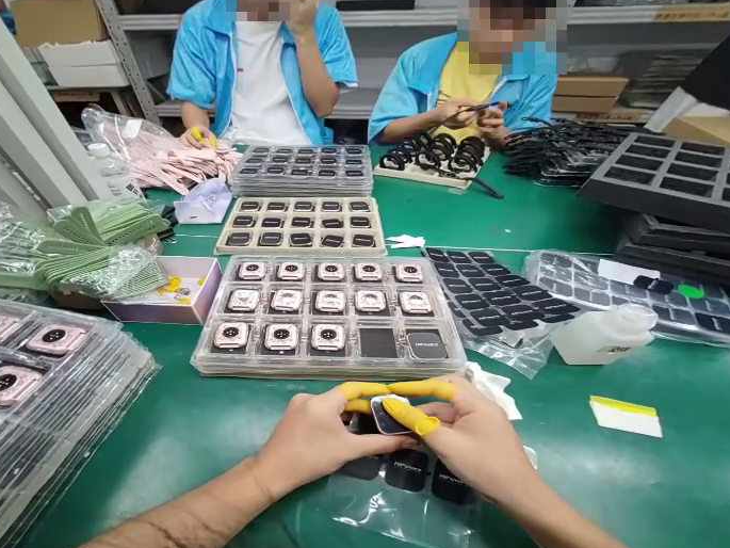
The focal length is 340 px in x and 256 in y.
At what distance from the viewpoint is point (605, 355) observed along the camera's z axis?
426 millimetres

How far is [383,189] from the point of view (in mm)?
811

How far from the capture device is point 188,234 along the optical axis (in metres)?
0.618

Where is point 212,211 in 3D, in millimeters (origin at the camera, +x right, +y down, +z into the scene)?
(-302, -161, 640)

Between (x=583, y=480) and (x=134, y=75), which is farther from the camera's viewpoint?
(x=134, y=75)

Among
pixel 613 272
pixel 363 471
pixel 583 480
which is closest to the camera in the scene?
pixel 363 471

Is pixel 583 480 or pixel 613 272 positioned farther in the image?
pixel 613 272

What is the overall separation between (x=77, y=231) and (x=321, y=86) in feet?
3.070

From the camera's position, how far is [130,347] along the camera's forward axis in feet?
1.031

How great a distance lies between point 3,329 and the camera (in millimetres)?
259

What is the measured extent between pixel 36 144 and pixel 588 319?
2.557ft

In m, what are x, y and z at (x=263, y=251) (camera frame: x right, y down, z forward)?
(-0.176, -0.050, 0.563)

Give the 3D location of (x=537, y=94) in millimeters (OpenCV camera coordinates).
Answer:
(447, -634, 1072)

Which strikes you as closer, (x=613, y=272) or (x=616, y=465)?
(x=616, y=465)

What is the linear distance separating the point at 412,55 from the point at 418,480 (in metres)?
1.251

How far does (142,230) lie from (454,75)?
982 mm

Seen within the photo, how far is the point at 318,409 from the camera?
0.283m

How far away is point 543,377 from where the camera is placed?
17.08 inches

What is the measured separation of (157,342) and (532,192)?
85.7 centimetres

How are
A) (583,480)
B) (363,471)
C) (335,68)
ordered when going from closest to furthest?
(363,471) < (583,480) < (335,68)

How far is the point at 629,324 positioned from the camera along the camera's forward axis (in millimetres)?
410

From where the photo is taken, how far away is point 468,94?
1048 mm

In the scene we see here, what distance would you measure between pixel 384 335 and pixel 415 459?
165 millimetres
